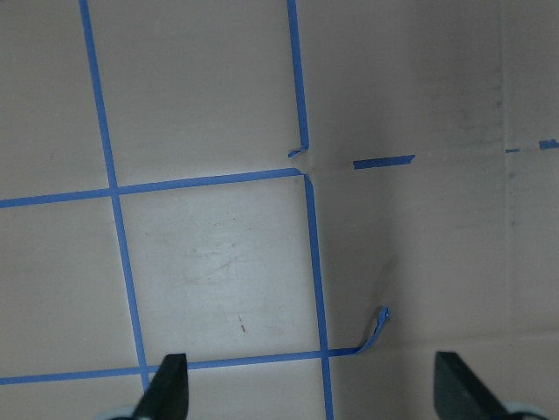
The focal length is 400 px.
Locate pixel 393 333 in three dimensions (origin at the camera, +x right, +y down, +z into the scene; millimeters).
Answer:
(143, 161, 525)

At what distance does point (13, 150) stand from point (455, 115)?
54.2cm

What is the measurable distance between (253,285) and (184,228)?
11.4cm

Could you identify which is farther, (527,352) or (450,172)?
(527,352)

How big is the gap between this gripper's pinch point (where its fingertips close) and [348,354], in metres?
0.40

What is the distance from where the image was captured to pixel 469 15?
46.6cm

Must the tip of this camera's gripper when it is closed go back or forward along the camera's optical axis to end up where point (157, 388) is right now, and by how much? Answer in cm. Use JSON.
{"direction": "back", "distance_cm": 4.2}

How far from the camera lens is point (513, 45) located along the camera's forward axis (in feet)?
1.54

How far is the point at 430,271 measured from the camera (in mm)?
511

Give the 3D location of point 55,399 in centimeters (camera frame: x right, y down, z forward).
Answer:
(-31.0, 25.8, 54.7)

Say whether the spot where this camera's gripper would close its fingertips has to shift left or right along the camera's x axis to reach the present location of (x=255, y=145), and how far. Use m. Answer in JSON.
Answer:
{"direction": "left", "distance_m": 0.046}

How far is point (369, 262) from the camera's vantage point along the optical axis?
51.1 centimetres

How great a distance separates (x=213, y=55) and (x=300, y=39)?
0.10 m

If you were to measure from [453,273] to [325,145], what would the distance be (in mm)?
229

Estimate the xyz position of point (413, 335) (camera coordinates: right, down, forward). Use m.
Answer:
(0.169, 0.163, 0.524)

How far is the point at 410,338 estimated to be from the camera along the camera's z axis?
52.5cm

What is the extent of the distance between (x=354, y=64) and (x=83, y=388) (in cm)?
54.8

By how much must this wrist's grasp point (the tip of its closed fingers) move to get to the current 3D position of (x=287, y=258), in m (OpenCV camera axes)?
(-0.006, 0.004, 0.352)

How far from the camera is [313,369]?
21.02 inches

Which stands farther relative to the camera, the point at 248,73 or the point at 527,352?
the point at 527,352

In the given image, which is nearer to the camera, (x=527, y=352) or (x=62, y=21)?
(x=62, y=21)

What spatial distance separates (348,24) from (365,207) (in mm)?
217

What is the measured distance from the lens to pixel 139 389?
54.3 cm

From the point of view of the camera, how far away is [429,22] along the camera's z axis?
18.42 inches

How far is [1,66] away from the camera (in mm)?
483
